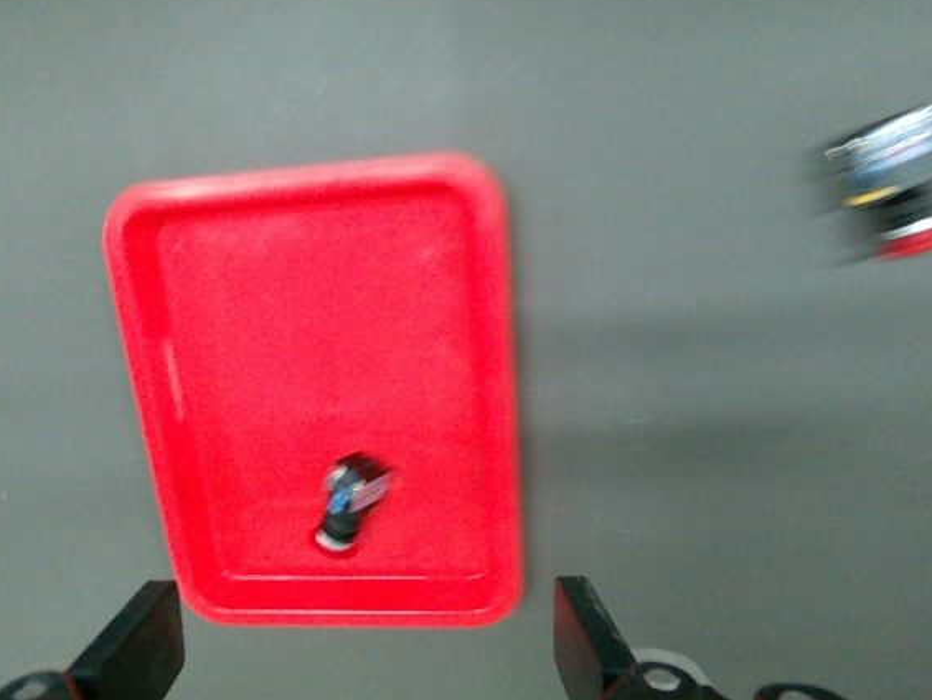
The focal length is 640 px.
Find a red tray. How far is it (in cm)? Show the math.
Pixel: (315, 314)
Opposite edges: (301, 169), (331, 622)
Size in the image = sqrt((331 - 301)^2 + (622 - 169)^2) = 454 px
Actual size: about 33.4 cm
Distance = focal length * actual size / size in the image = 640 * 33.4 / 454 = 47.1 cm
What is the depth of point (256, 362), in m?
0.465
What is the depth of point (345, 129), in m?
0.413
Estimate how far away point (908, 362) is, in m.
0.406
